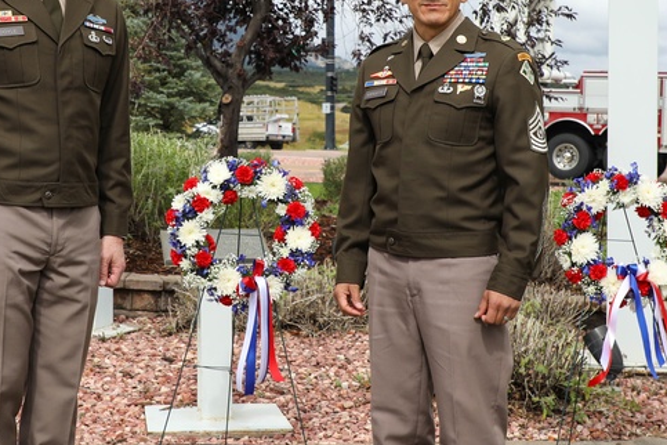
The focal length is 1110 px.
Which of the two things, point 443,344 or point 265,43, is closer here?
point 443,344

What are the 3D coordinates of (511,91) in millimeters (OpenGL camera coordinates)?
(467, 346, -2994)

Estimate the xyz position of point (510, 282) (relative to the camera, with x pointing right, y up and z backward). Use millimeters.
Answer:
(454, -155, -2957)

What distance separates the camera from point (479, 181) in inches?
120

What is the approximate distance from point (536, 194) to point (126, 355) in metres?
3.68

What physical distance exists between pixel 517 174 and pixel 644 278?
76.0 inches

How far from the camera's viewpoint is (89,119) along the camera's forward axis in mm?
3008

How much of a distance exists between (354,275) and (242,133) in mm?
36664

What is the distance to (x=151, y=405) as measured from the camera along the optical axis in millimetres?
5170

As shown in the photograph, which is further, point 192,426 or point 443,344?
point 192,426

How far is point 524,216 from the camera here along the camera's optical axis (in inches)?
117

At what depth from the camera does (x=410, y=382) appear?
3.16 m

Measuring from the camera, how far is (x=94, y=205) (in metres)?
3.07

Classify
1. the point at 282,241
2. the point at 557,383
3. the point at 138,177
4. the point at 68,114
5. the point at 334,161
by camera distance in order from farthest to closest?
the point at 334,161 > the point at 138,177 > the point at 557,383 > the point at 282,241 > the point at 68,114

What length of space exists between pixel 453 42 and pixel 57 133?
111cm

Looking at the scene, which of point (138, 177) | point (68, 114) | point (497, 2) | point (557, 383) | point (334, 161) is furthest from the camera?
point (334, 161)

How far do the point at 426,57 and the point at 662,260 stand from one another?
209cm

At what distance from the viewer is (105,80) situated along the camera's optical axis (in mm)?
3100

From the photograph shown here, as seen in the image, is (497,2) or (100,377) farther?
(497,2)

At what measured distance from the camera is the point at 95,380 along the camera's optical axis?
5.56 m

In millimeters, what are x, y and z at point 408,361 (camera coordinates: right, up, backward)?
(204, -385, -3145)

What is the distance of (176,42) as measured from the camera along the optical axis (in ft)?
42.5

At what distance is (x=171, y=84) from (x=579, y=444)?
75.7ft
